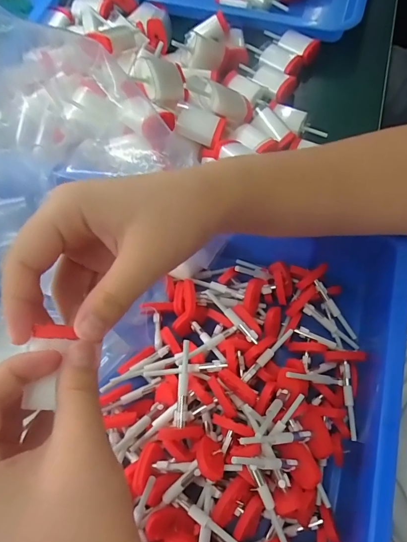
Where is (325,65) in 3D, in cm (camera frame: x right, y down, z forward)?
(14.7, -23.6, 45.9)

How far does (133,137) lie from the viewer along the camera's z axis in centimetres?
36.3

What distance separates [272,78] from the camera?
442 mm

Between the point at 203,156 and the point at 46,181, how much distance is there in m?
0.14

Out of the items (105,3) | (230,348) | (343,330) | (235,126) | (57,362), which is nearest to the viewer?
(57,362)

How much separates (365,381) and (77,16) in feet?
1.71

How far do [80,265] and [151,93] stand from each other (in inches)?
7.99

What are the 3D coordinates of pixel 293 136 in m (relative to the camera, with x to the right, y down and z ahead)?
(0.094, -0.133, 0.392)

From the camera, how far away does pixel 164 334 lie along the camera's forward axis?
0.31m

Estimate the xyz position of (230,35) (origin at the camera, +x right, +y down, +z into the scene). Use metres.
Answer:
(0.036, -0.266, 0.472)

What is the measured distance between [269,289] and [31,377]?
18.9 cm

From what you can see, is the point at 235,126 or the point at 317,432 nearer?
the point at 317,432

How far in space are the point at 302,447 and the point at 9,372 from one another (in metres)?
0.18

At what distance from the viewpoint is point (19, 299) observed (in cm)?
18.3

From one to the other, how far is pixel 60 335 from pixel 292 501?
169mm

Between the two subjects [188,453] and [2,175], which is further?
[2,175]

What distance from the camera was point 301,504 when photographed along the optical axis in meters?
0.21

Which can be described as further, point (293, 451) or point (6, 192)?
point (6, 192)

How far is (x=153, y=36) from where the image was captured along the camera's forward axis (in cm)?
46.1

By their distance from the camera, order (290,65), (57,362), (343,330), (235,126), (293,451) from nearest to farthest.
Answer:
(57,362) < (293,451) < (343,330) < (235,126) < (290,65)

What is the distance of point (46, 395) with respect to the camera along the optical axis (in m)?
0.18

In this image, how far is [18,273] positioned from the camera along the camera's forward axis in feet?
0.60

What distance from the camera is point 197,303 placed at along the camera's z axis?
0.32 meters
